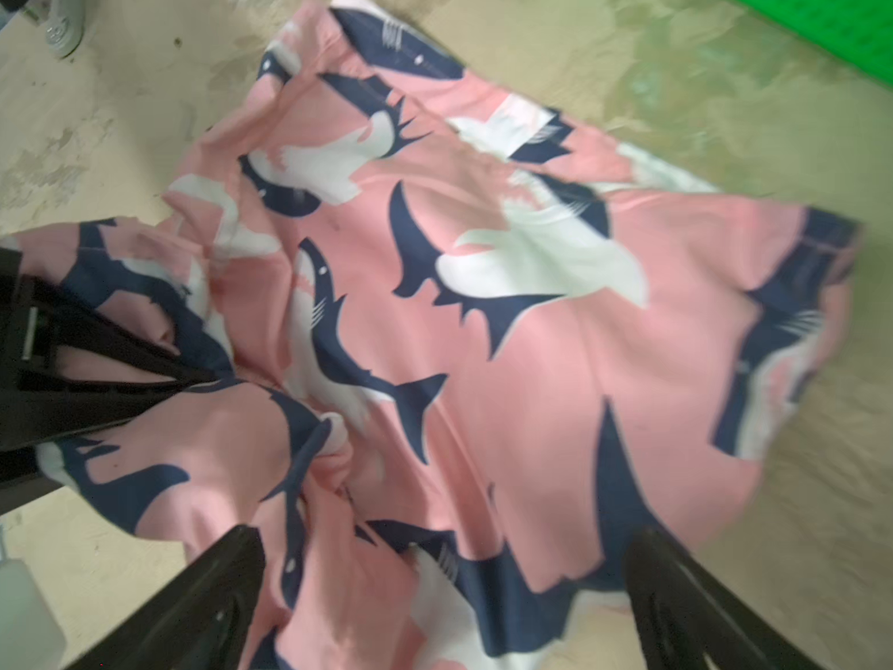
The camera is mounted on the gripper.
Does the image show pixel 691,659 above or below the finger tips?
below
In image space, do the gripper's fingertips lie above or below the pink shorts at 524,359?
below
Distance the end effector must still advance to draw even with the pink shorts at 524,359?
around 3.4 inches
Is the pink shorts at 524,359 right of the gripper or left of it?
right
